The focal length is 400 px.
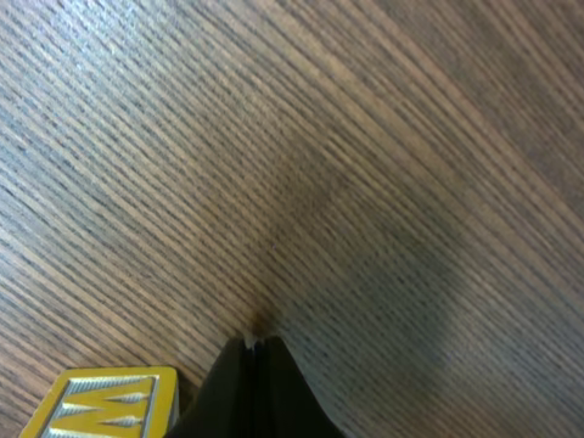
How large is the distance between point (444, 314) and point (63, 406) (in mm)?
98

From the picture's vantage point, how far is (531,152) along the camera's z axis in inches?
4.10

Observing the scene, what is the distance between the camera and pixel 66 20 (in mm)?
79

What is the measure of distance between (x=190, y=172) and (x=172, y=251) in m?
0.02

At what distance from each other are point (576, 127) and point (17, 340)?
15.0 centimetres

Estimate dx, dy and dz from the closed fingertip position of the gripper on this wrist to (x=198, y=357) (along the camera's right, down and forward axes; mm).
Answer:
(-15, 3, 8)

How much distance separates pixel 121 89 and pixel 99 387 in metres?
0.07

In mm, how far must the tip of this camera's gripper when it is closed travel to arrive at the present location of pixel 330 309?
24

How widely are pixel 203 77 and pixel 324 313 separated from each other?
0.07 m

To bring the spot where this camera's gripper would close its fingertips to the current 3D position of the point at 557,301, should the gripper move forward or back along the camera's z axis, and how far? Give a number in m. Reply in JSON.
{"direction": "forward", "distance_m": 0.022}

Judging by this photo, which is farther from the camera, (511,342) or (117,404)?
(511,342)

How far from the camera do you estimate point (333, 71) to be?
0.09m

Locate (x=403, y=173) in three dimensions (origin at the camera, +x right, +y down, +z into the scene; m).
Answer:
(0.027, -0.011, 0.100)

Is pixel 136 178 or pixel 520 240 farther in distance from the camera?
pixel 520 240

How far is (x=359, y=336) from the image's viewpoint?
0.11 metres

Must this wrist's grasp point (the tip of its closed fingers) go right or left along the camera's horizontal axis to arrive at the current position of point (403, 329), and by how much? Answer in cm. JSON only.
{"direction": "right", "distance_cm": 3.9}

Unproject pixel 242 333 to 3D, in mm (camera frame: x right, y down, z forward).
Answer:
(-13, 30, 103)

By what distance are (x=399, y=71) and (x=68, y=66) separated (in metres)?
0.07

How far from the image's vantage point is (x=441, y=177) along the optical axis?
102 mm

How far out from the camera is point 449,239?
106 mm

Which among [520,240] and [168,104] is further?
[520,240]

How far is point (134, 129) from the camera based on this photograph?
86mm

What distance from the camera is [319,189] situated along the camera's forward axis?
0.318ft

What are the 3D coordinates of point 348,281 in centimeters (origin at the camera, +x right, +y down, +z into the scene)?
(1.4, 1.6, 10.4)

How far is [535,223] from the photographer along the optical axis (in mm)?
109
